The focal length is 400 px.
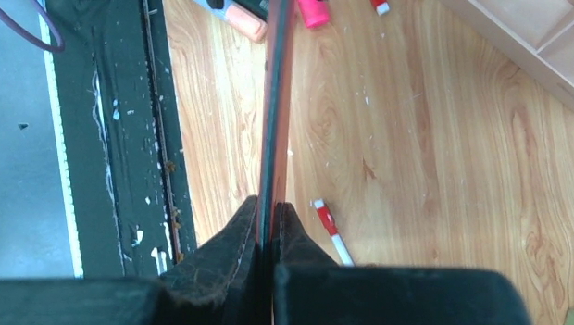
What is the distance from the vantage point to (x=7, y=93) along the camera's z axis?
1.584ft

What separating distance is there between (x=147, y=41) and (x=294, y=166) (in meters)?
0.225

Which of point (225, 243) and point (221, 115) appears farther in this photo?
point (221, 115)

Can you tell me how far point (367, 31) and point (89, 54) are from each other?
320mm

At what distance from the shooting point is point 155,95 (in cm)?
46.3

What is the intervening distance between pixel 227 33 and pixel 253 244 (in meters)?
0.384

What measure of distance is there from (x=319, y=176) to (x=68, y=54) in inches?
13.00

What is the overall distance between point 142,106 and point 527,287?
18.21 inches

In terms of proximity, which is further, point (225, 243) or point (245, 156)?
point (245, 156)

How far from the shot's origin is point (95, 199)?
0.473 meters

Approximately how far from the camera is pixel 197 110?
451 mm

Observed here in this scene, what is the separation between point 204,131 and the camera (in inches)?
17.78

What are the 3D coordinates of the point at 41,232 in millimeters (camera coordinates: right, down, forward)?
(-304, 87, 487)

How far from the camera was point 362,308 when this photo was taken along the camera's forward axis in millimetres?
33

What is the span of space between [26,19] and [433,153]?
50.0cm

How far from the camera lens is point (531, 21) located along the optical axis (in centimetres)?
37.5

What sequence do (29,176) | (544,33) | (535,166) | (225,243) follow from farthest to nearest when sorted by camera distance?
(29,176) → (535,166) → (544,33) → (225,243)

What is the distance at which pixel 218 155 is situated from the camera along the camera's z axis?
0.450 meters

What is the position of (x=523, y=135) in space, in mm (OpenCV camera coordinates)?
(240, -27, 401)

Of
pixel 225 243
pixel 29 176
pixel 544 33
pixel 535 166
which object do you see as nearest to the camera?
pixel 225 243

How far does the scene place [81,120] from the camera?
469 mm

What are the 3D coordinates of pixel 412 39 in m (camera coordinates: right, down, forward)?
(0.131, -0.128, 0.412)

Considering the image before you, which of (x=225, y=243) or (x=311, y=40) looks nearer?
(x=225, y=243)
